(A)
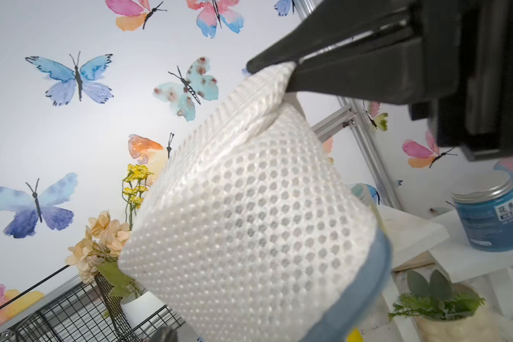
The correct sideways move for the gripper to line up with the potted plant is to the right.
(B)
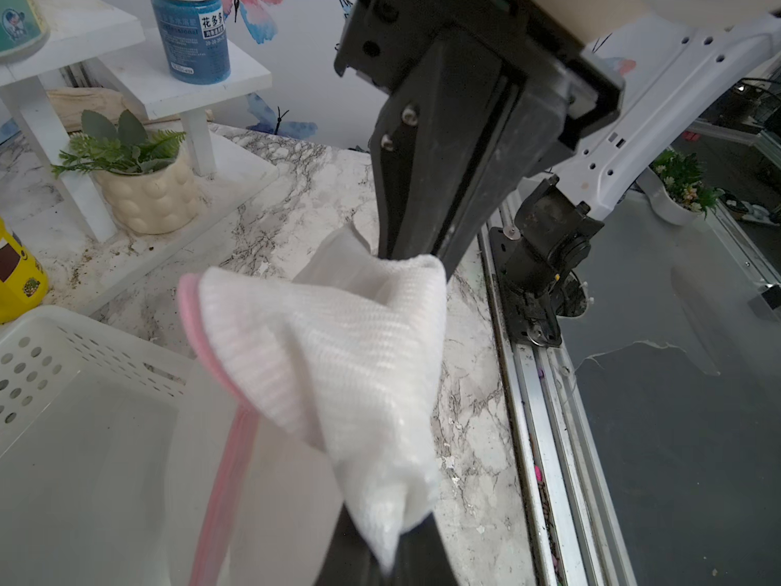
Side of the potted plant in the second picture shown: left.
